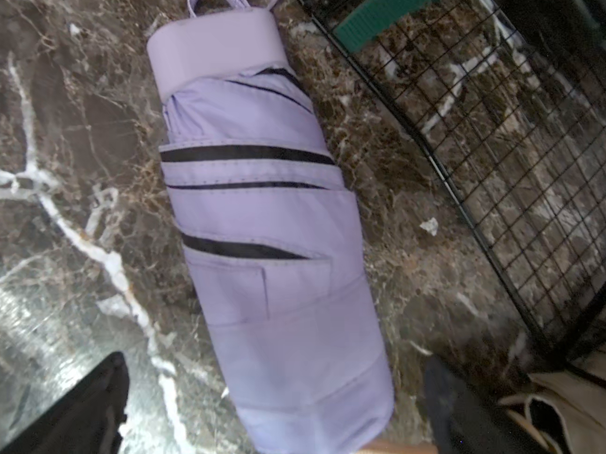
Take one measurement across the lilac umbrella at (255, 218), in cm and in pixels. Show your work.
Physical span ≈ 6.5 cm
Edges: (183, 242), (347, 190)
Span in pixels = sqrt((347 - 183)^2 + (242 - 190)^2) = 172 px
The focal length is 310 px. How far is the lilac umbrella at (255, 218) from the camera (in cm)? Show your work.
Distance = focal length * physical span / span in pixels = 310 * 6.5 / 172 = 11.7 cm
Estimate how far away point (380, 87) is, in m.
0.145
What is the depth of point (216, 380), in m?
0.141
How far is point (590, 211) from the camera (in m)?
0.186
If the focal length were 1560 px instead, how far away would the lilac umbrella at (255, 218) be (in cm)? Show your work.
Distance = focal length * physical span / span in pixels = 1560 * 6.5 / 172 = 59.0 cm
